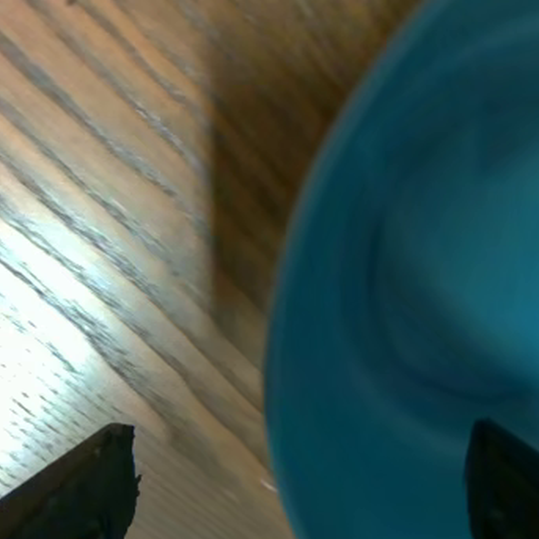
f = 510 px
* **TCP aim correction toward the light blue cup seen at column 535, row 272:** 2.9in to the right / 0.1in up.
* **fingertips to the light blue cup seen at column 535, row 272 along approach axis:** 2.6in.
